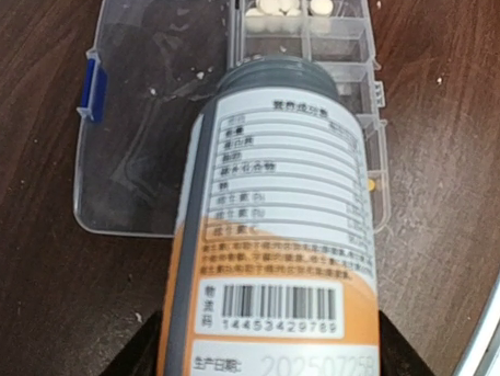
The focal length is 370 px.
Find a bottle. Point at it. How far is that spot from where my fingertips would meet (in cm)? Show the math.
Where the fingertips would meet: pixel (266, 333), depth ≈ 9.3 cm
Bottle: pixel (270, 311), depth ≈ 6.0 cm
Forward = object depth - fingertip depth = 6.0 - 9.3 = -3.3 cm
Right of the fingertips ≈ 0.0 cm
Down from the fingertips ≈ -2.3 cm
Total distance = √(forward² + right² + down²) = √((-3.3)² + 0.0² + (-2.3)²) = 4.0 cm
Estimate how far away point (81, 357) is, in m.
0.146
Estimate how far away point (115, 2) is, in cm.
16.6
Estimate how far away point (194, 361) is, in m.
0.058
